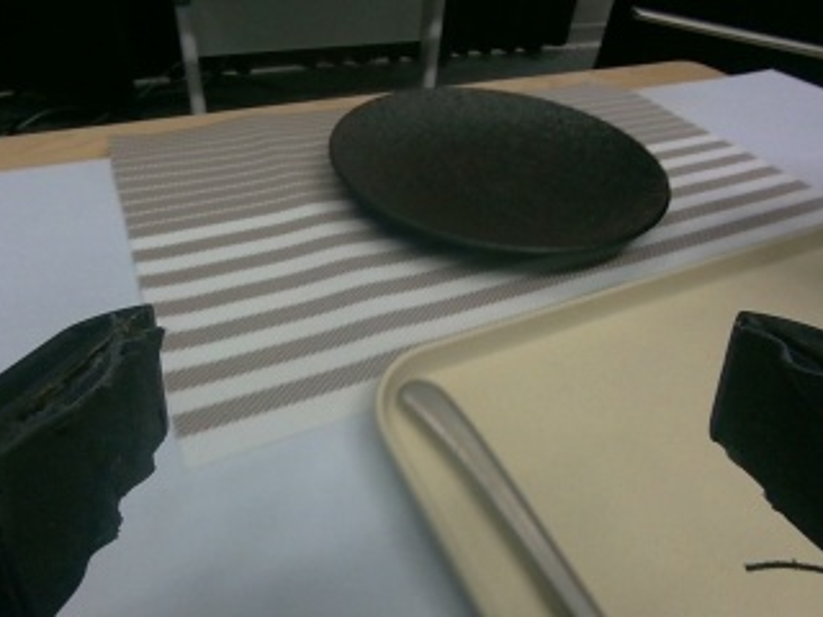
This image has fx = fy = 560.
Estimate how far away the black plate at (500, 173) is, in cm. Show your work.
Physical size ≈ 20.3 cm
Edge pixels: (329, 150), (668, 192)
Apparent size = √((668 - 329)² + (192 - 150)²) = 342 px
Depth = focal length × physical size / apparent size = 560 × 20.3 / 342 = 33.2 cm
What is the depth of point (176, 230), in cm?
30.4
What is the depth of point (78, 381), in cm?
7.0
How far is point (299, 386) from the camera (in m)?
0.23
